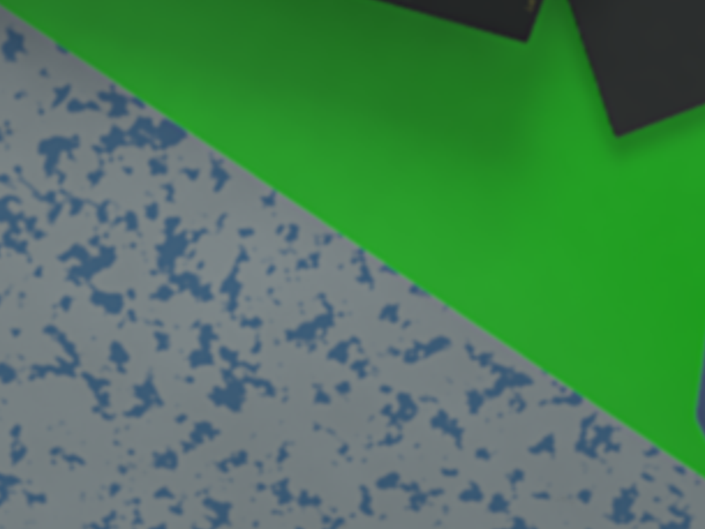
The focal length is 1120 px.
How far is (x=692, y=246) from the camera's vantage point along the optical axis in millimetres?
288

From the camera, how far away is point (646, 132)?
0.275 meters

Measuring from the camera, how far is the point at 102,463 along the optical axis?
1.013ft

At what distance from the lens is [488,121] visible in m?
0.272

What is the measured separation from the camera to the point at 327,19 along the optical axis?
0.260 m

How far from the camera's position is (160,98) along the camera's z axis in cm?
26.6

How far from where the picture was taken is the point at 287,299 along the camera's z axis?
0.952 feet

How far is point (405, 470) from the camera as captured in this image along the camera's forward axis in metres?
0.313

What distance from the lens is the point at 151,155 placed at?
272 millimetres
